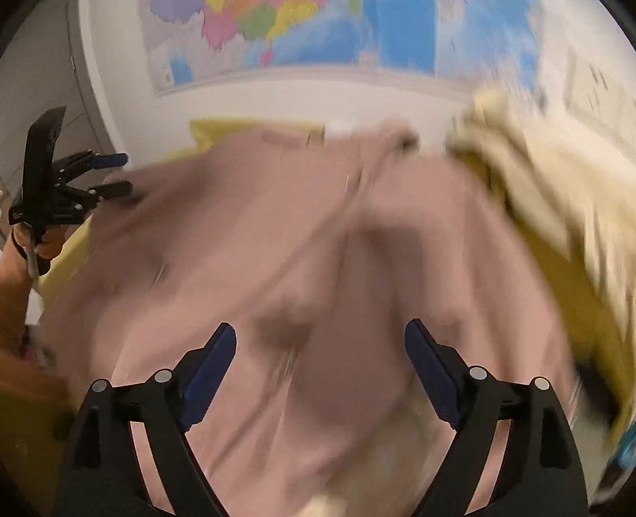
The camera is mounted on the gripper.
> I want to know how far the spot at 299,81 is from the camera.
Approximately 33.4 centimeters.
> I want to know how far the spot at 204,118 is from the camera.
Approximately 50.9 centimeters.
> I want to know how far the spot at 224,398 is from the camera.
Approximately 14.5 centimeters.
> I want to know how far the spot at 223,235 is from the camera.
Approximately 25.0 centimeters.
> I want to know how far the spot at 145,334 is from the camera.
Approximately 17.4 centimeters.
